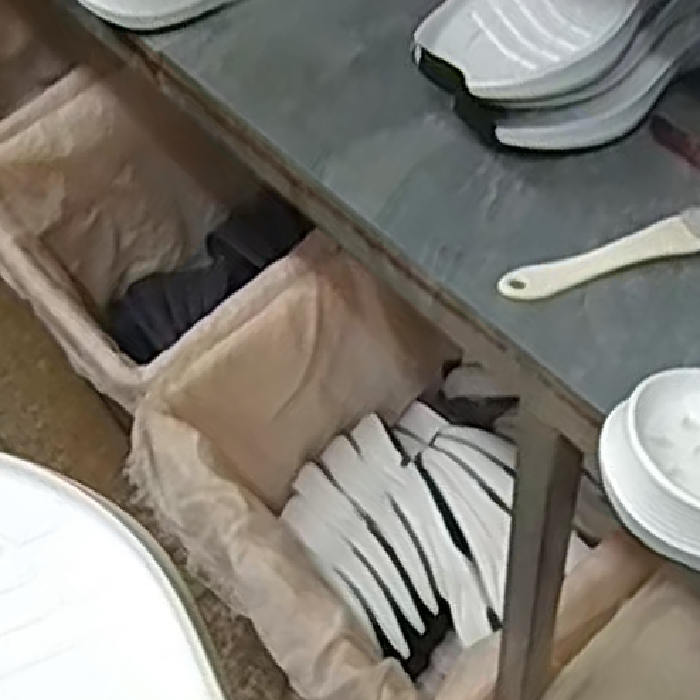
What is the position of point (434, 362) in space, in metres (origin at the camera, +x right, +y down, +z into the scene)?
(0.108, 0.016, 1.371)

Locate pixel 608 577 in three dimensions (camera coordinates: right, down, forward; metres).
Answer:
(0.226, 0.199, 0.929)

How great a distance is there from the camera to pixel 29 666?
0.37m

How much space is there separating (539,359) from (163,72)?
1.194 feet

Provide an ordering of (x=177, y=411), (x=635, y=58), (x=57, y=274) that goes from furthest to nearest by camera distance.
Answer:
(x=57, y=274) → (x=177, y=411) → (x=635, y=58)

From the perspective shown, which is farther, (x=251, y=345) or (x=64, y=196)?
(x=64, y=196)

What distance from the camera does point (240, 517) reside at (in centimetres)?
101.3

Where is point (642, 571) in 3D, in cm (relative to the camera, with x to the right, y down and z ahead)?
(25.4, 19.2, 92.3)

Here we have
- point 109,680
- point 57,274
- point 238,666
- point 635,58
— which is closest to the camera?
point 109,680

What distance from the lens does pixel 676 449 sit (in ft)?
1.57

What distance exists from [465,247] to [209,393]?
57.6 centimetres

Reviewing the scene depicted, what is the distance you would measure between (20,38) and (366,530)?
1.09m

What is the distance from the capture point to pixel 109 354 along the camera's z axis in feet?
3.81

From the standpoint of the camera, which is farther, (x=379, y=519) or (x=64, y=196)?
(x=64, y=196)

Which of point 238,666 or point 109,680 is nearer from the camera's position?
point 109,680

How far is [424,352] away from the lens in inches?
52.94

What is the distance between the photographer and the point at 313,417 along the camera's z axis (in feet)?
4.20

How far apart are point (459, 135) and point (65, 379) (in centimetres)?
128.4

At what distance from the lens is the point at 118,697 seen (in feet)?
1.17

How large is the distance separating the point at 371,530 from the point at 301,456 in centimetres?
14.9

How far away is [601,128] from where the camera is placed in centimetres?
65.7

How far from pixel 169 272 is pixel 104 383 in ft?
1.67

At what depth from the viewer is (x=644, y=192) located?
0.63 meters
